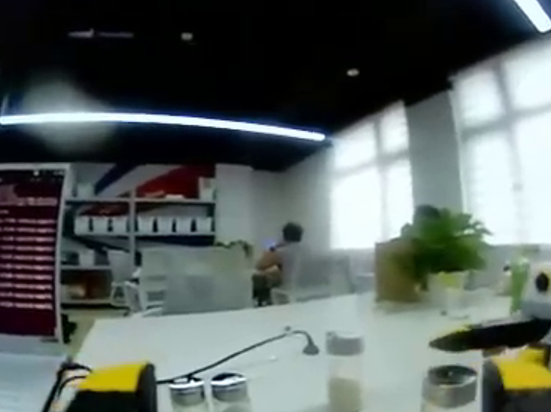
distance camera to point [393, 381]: 1.5ft
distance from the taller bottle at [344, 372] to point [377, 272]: 3.2ft
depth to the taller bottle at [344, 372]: 1.2ft
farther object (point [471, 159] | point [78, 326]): point [78, 326]
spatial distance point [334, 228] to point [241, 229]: 5.6ft
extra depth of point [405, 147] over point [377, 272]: 6.7ft
